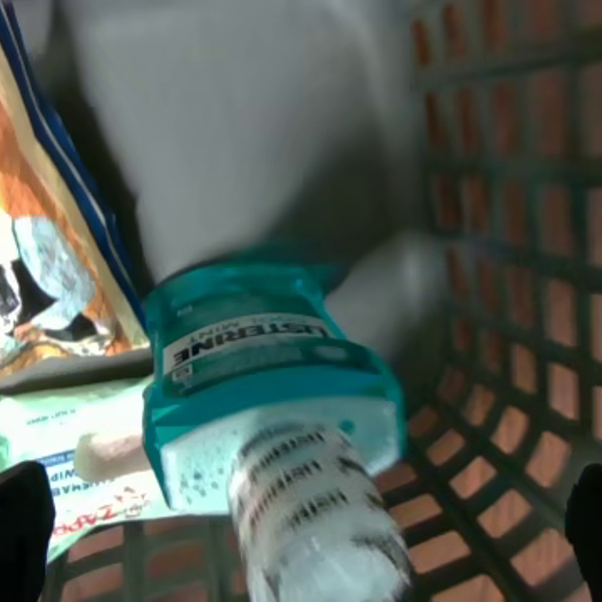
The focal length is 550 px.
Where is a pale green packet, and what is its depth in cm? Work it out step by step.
Pixel: (32, 423)
Edge pixels: (62, 390), (88, 530)
Apparent span = sqrt((88 - 62)**2 + (530 - 390)**2) = 142 px
Actual span ~ 6.0 cm
Distance = focal length * actual span / apparent span = 550 * 6.0 / 142 = 23.2 cm
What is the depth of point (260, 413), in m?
0.134
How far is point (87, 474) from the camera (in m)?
0.227
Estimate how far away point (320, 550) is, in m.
0.099
